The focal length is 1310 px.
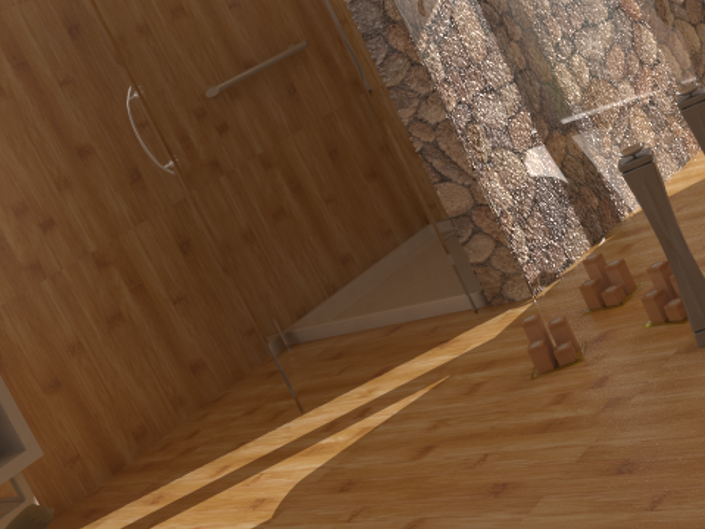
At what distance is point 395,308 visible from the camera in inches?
172

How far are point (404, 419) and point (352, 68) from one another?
2.20 meters

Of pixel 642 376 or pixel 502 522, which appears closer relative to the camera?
pixel 502 522

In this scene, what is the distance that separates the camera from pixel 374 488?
3.09m

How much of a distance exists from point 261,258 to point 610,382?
2040mm

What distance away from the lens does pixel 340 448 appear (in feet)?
11.4

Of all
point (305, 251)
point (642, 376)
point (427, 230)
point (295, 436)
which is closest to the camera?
point (642, 376)

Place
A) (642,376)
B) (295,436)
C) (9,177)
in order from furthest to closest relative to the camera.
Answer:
1. (9,177)
2. (295,436)
3. (642,376)

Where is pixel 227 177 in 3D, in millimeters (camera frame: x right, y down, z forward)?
(-457, -318, 4769)

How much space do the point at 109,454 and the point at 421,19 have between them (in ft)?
5.66

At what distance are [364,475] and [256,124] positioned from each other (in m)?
2.03

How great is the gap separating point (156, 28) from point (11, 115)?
2.30 feet

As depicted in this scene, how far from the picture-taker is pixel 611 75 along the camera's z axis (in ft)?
14.2

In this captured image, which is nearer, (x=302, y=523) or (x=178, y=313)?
(x=302, y=523)

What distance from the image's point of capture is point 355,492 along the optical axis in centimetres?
312

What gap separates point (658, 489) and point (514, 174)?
1.63 metres

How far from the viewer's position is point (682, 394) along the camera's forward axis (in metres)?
2.77

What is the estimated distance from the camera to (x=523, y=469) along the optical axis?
279 centimetres

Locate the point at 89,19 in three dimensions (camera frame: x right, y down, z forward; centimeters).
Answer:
(-91, -84, 448)

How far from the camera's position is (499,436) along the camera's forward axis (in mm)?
3021

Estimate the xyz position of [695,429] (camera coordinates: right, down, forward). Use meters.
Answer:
(0.68, 0.32, 2.58)

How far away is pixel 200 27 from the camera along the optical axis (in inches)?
189

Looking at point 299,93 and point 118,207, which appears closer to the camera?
point 118,207
